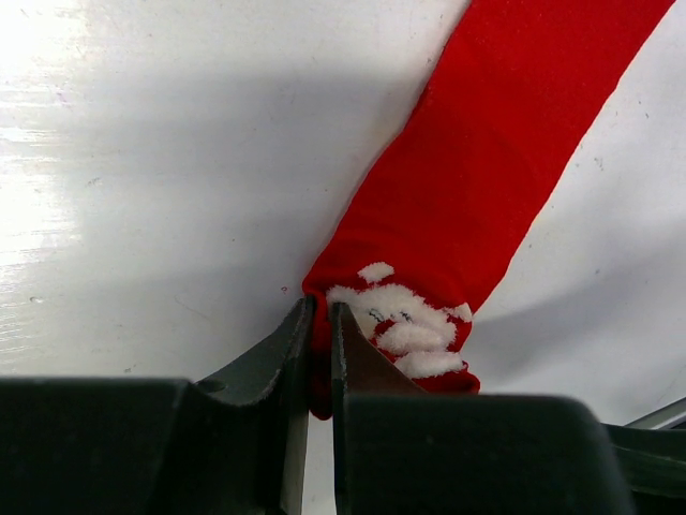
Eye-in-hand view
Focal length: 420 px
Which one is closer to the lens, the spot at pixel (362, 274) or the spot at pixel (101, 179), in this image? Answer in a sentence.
Out of the spot at pixel (362, 274) and the spot at pixel (101, 179), closest to the camera is the spot at pixel (101, 179).
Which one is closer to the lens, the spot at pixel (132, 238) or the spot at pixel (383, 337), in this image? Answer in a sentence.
Out of the spot at pixel (132, 238) and the spot at pixel (383, 337), closest to the camera is the spot at pixel (132, 238).
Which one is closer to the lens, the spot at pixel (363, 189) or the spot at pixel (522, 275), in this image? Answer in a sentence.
Out of the spot at pixel (363, 189) and the spot at pixel (522, 275), closest to the camera is the spot at pixel (363, 189).
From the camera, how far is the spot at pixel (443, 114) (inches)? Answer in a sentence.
Relative to the camera, the spot at pixel (443, 114) sits at a depth of 5.9 inches.
